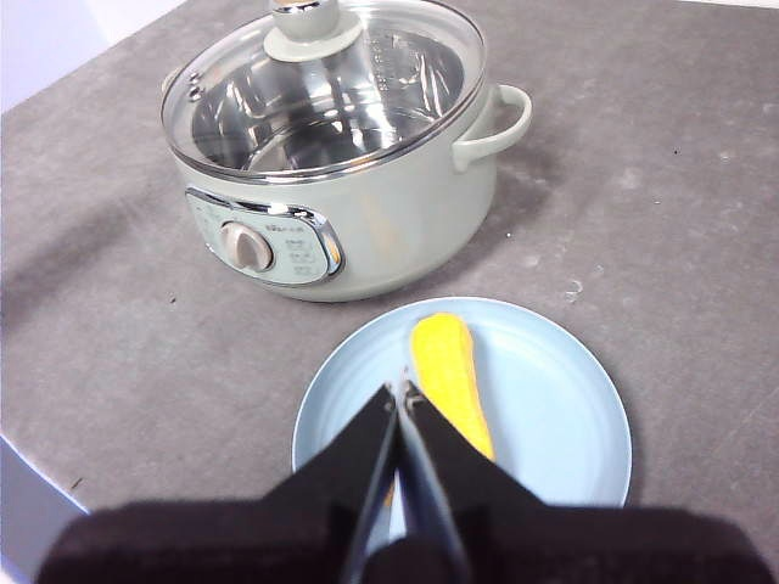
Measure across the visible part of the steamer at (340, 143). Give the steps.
Real span ≈ 24.5 cm
Opposite edges: (205, 241), (485, 40)
Apparent span = √((485 − 205)² + (241 − 40)²) = 345 px
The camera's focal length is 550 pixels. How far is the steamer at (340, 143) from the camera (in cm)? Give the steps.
Distance = focal length × real span ÷ apparent span = 550 × 24.5 ÷ 345 = 39.1 cm
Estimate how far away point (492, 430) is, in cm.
34.9
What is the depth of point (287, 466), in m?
0.358
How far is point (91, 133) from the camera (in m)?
0.672
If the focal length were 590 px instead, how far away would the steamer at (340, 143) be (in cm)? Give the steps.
Distance = focal length × real span ÷ apparent span = 590 × 24.5 ÷ 345 = 41.9 cm
